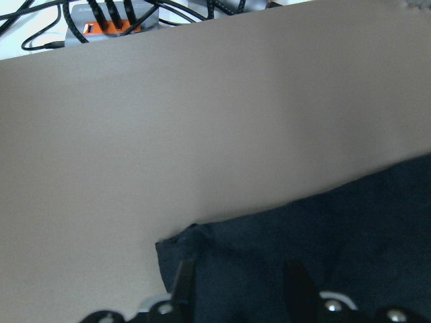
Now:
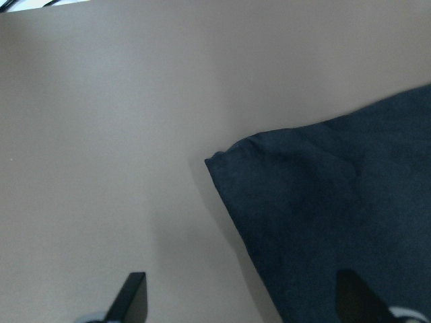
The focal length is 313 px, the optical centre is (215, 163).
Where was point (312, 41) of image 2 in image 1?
[302, 68]
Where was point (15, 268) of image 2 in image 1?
out of view
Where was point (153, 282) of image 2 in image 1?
out of view
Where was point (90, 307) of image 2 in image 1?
out of view
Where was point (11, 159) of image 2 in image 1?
out of view
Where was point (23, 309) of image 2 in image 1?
out of view
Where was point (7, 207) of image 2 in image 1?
out of view
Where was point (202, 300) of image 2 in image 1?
out of view
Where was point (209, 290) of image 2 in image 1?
out of view
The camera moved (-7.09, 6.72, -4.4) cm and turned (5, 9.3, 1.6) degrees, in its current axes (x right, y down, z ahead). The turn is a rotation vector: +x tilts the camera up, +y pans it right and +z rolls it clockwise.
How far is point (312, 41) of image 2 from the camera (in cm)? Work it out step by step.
In image 1: (302, 68)
Lens distortion: small
Corrected for the turn = (302, 68) rotated by (-5, -9.3, -1.6) degrees = (246, 98)
Parallax in x = 246 - 312 = -66 px
Pixels from centre = 246 - 215 = 31 px
Depth = (focal length * move right - pixels from centre * move ahead) / parallax = (313 * (-7.09) - 31 * (-4.4)) / (-66) = (-2219.17 - (-136.4)) / (-66) = -2082.77 / (-66) = 31.6 cm
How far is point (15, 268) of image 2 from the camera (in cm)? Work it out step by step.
In image 1: out of view, so can't triangulate
Depth ≈ 21.9 cm
